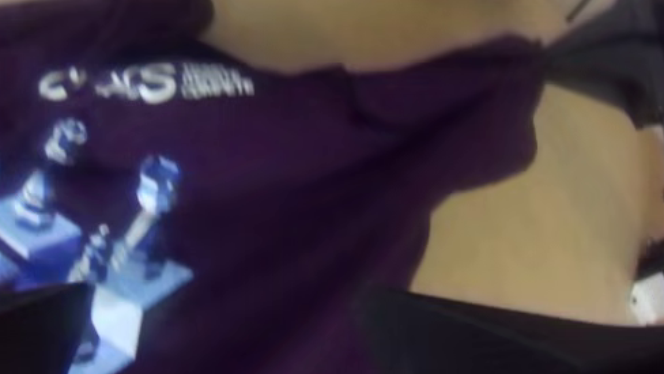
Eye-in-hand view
The distance from the camera to point (60,12) is 304mm.
The distance from the camera to point (361,245) is 307mm.
The distance from the camera to point (558,146) is 474mm.
The distance from the camera to point (566,80) is 246mm.
